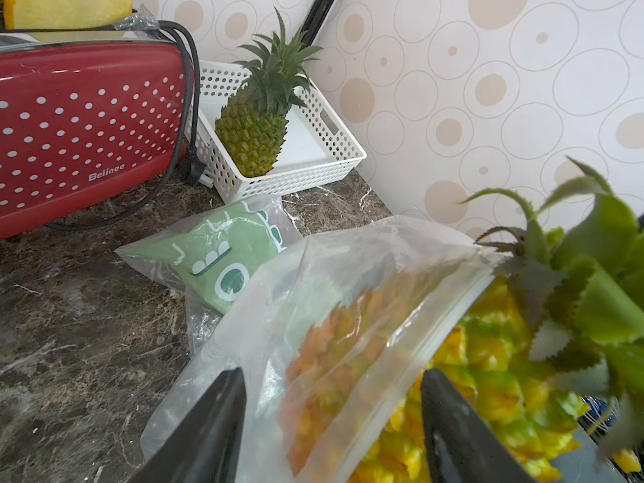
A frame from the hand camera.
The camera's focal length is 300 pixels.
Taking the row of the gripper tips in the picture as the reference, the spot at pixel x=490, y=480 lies below it.
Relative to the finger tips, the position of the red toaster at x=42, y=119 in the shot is higher.
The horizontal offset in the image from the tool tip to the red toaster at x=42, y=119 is 24.6 centimetres to the left.
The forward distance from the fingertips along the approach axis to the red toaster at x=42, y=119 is 20.1 centimetres.
